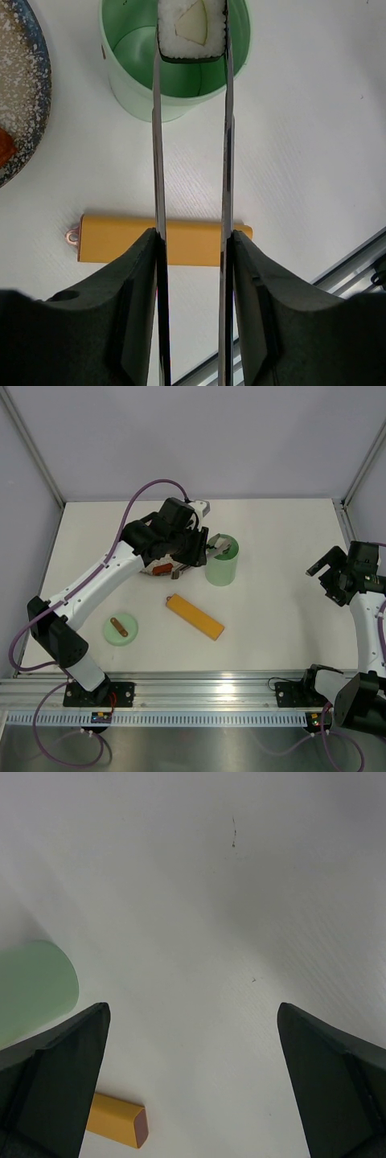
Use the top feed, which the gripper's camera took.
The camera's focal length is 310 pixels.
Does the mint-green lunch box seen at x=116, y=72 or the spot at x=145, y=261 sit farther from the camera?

mint-green lunch box seen at x=116, y=72

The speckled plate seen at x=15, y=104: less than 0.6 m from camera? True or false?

True

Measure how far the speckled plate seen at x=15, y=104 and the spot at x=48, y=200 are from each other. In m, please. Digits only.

0.104

